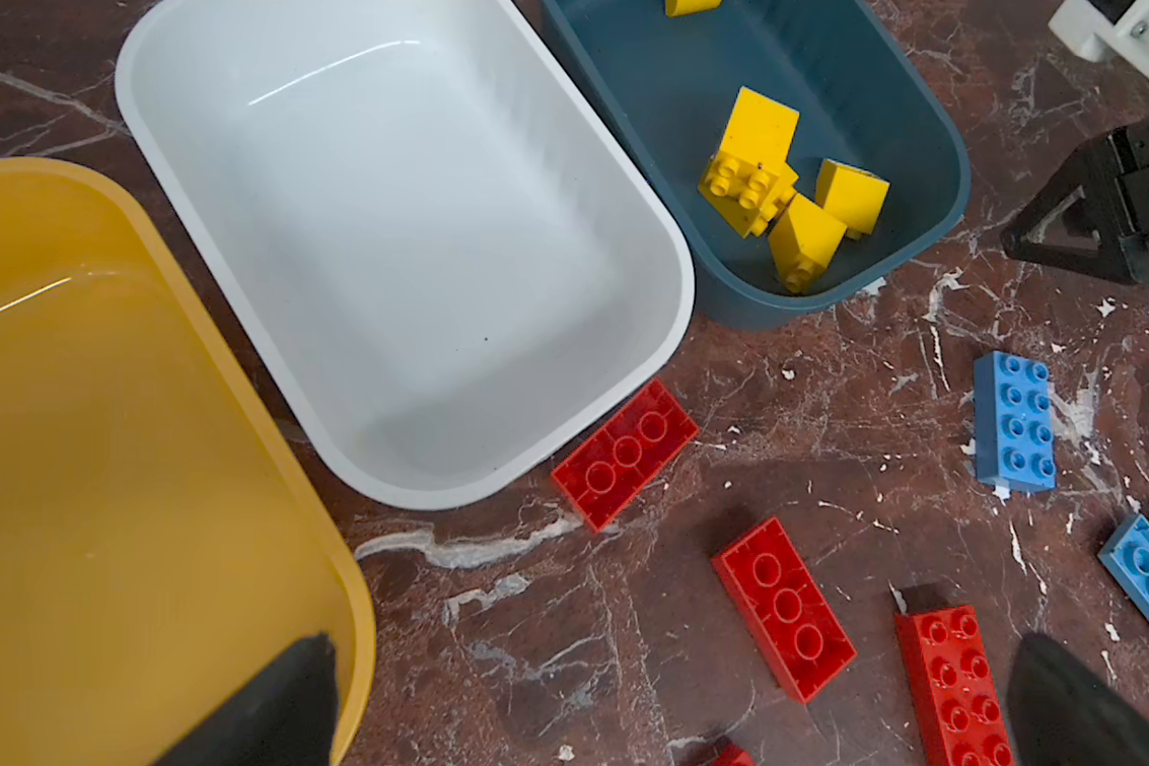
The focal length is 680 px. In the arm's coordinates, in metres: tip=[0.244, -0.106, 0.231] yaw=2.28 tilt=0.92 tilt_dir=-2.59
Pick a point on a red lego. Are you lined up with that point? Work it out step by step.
Red lego: at (807, 648)
Spot straight below the gripper: (555, 646)
Gap right in the picture ≈ 0.109 m
Gap up in the picture ≈ -0.002 m
Picture right, in the arm's axes = (cos(yaw), sin(yaw)) = (cos(2.28), sin(2.28)) = (-0.651, 0.759)
Picture up, in the arm's axes = (-sin(yaw), cos(yaw)) = (-0.759, -0.651)
Move = gap right * picture right + gap up * picture up = 0.109 * (-0.651, 0.759) + (-0.002) * (-0.759, -0.651) = (-0.069, 0.084) m
Target = tip + move = (0.244, -0.106) + (-0.069, 0.084) = (0.175, -0.022) m
Length of the move = sqrt((-0.069)^2 + 0.084^2) = 0.109 m
Lined up (within 0.02 m)? 0.109 >= 0.02, so no
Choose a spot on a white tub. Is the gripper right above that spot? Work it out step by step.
White tub: at (442, 247)
Spot straight below the gripper: (555, 646)
Gap right in the picture ≈ -0.067 m
Gap up in the picture ≈ 0.169 m
Picture right, in the arm's axes = (cos(yaw), sin(yaw)) = (cos(2.28), sin(2.28)) = (-0.651, 0.759)
Picture up, in the arm's axes = (-sin(yaw), cos(yaw)) = (-0.759, -0.651)
Move = gap right * picture right + gap up * picture up = -0.067 * (-0.651, 0.759) + 0.169 * (-0.759, -0.651) = (-0.085, -0.161) m
Target = tip + move = (0.244, -0.106) + (-0.085, -0.161) = (0.159, -0.267) m
Length of the move = sqrt((-0.085)^2 + (-0.161)^2) = 0.182 m
Lined up (within 0.02 m)? 0.182 >= 0.02, so no
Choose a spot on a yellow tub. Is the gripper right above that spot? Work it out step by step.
Yellow tub: at (22, 542)
Spot straight below the gripper: (555, 646)
Gap right in the picture ≈ -0.206 m
Gap up in the picture ≈ 0.035 m
Picture right, in the arm's axes = (cos(yaw), sin(yaw)) = (cos(2.28), sin(2.28)) = (-0.651, 0.759)
Picture up, in the arm's axes = (-sin(yaw), cos(yaw)) = (-0.759, -0.651)
Move = gap right * picture right + gap up * picture up = -0.206 * (-0.651, 0.759) + 0.035 * (-0.759, -0.651) = (0.108, -0.179) m
Target = tip + move = (0.244, -0.106) + (0.108, -0.179) = (0.352, -0.285) m
Length of the move = sqrt(0.108^2 + (-0.179)^2) = 0.209 m
Lined up (within 0.02 m)? 0.209 >= 0.02, so no
